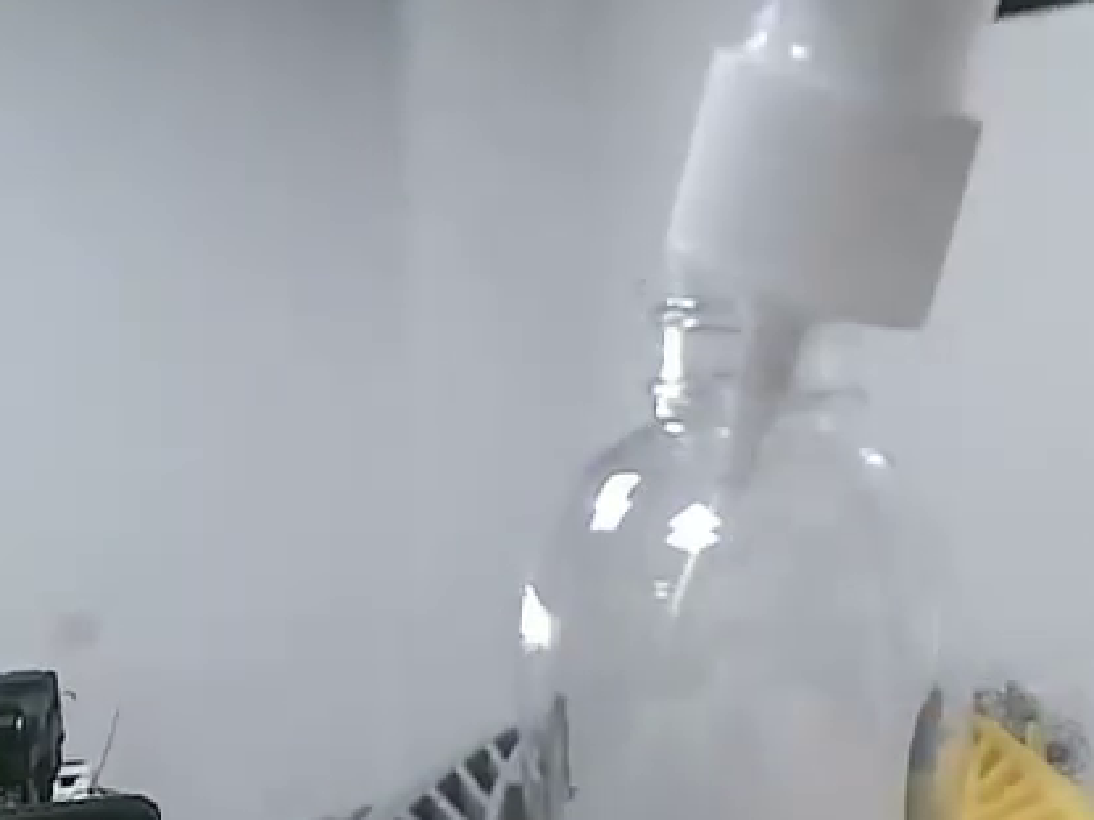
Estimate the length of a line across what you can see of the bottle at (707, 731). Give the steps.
Physical size ≈ 4.2 cm
Endpoints: (534, 732), (914, 730)
Apparent size = √((914 − 534)² + (732 − 730)²) = 380 px
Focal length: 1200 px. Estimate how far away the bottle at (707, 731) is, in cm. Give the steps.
Distance from the camera = focal length × physical size / apparent size = 1200 × 4.2 / 380 = 13.3 cm
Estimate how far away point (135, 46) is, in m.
2.05
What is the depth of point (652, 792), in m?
0.13
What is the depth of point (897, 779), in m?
0.13
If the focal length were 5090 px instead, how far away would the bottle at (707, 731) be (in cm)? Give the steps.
Distance from the camera = focal length × physical size / apparent size = 5090 × 4.2 / 380 = 56.3 cm
